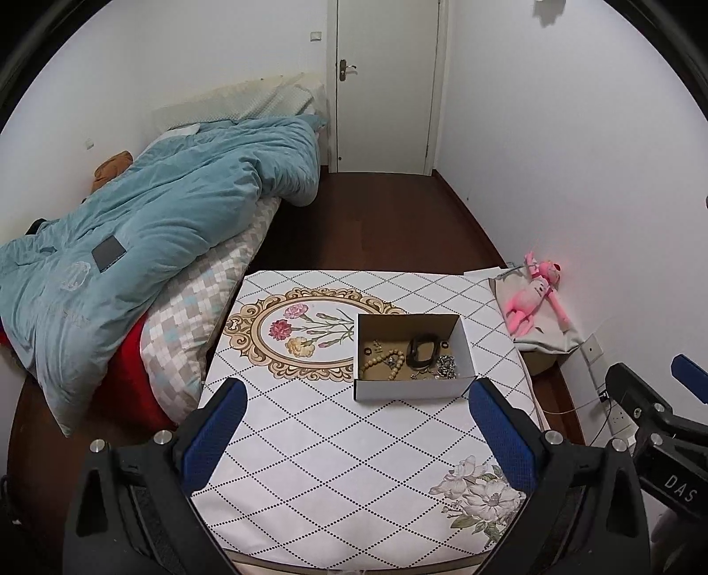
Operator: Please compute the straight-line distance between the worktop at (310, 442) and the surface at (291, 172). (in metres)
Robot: Roughly 0.882 metres.
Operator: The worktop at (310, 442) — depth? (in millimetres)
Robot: Roughly 350 millimetres.
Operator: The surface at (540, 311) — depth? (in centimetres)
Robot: Roughly 85.2 centimetres.
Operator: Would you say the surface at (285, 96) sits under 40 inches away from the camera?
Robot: No.
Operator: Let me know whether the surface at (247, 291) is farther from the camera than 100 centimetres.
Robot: No.
